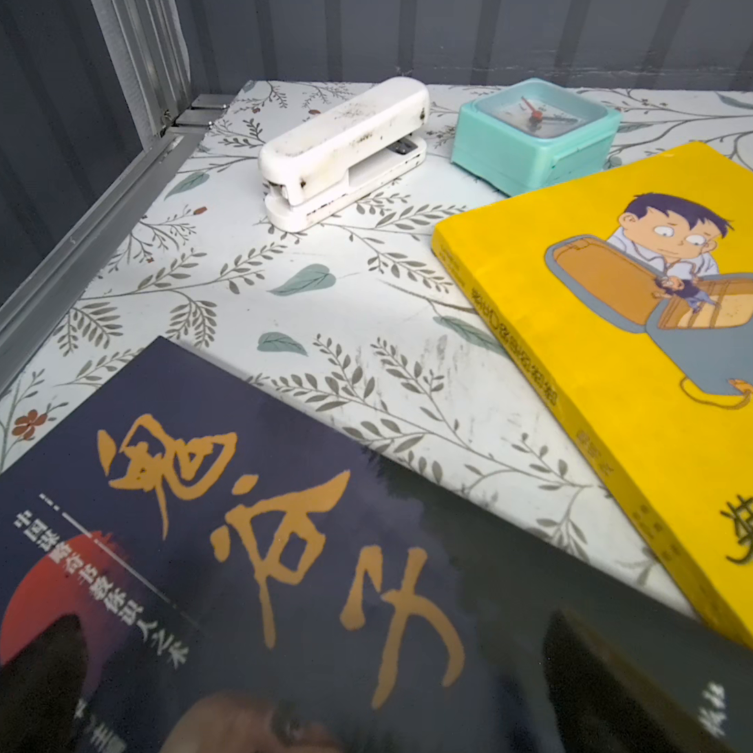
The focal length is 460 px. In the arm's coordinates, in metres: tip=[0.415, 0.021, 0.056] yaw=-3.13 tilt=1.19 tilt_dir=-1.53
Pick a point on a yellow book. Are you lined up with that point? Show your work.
Yellow book: pixel (740, 345)
Going straight down, the gripper lands at: (320, 665)
Error right in the picture ≈ 0.149 m
Error up in the picture ≈ 0.087 m
Picture right, in the arm's axes = (cos(yaw), sin(yaw)) = (cos(-3.13), sin(-3.13)) = (-1.000, -0.012)
Picture up, in the arm's axes = (-sin(yaw), cos(yaw)) = (0.012, -1.000)
Move = error right × picture right + error up × picture up = 0.149 × (-1.000, -0.012) + 0.087 × (0.012, -1.000) = (-0.148, -0.089) m
Target = tip + move = (0.415, 0.021) + (-0.148, -0.089) = (0.267, -0.068) m
Length of the move = √((-0.148)² + (-0.089)²) = 0.173 m
Lined up (within 0.02 m)? 0.173 ≥ 0.02, so no
